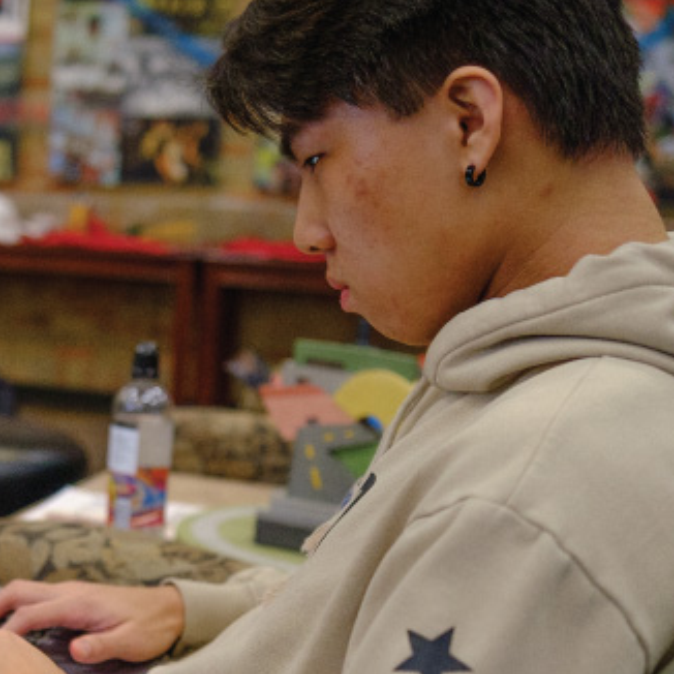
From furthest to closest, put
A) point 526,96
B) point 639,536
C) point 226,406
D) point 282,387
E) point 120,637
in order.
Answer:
point 226,406 > point 282,387 > point 120,637 > point 526,96 > point 639,536

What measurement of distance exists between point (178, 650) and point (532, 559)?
2.13ft

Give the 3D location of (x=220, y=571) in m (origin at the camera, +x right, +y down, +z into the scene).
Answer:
(-0.14, 0.29, 1.30)

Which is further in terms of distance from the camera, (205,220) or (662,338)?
(205,220)

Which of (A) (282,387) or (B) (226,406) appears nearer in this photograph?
(A) (282,387)

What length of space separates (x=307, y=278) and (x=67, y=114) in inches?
64.8

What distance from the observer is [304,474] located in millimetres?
1644

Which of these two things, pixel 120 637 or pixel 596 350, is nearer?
pixel 596 350

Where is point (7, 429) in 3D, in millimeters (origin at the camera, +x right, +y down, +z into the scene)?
(-838, 232, 2687)

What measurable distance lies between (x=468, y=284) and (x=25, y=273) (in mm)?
4750

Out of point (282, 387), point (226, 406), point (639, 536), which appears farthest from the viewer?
point (226, 406)

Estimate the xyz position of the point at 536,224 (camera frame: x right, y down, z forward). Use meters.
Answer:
(0.13, -0.08, 0.75)

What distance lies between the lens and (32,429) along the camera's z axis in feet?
8.92

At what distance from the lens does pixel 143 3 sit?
5164 millimetres

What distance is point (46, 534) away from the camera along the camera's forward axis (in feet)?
4.36

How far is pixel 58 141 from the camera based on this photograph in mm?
5270

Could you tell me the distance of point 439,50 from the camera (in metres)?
0.71

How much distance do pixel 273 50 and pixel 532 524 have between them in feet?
1.25

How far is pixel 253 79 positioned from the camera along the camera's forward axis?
0.78m

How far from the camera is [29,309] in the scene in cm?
545

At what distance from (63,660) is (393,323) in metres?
0.52

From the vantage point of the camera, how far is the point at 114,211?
5261 millimetres

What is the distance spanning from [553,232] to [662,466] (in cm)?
21
